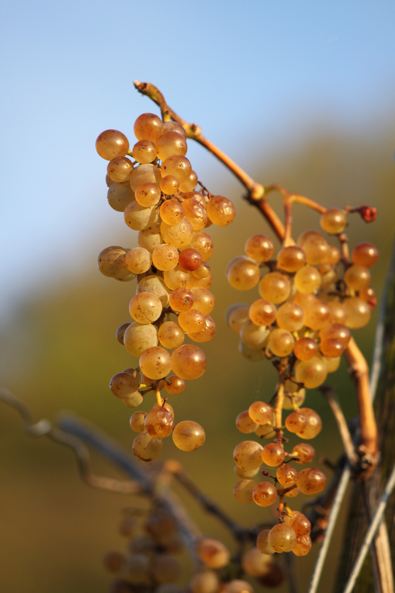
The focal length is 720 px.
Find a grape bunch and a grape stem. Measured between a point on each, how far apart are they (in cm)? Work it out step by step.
Grape bunch: pixel (162, 274), depth ≈ 28.6 cm
Grape stem: pixel (218, 154), depth ≈ 33.4 cm
Offset in the image plane ≈ 6.2 cm
Depth offset = 33.4 − 28.6 = 4.8 cm
Distance = √(offset in the image plane² + depth offset²) = √(6.2² + 4.8²) = 7.8 cm
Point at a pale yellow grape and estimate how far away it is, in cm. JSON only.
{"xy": [114, 264], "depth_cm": 28.2}
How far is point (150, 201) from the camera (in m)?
0.27
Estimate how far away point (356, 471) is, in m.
0.37
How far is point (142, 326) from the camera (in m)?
0.27
